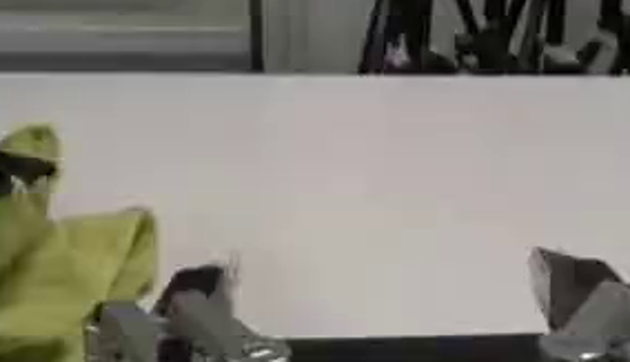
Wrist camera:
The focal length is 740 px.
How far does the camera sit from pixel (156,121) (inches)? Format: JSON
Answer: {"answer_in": 23.1}
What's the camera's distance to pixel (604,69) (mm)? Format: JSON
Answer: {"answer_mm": 1351}
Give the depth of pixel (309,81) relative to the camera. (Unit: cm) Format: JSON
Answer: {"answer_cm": 68.0}
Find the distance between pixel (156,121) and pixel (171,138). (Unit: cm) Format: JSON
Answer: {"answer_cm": 4.4}
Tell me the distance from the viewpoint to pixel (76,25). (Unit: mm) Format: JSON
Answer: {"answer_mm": 1186}
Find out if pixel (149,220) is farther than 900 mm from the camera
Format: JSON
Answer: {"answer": false}
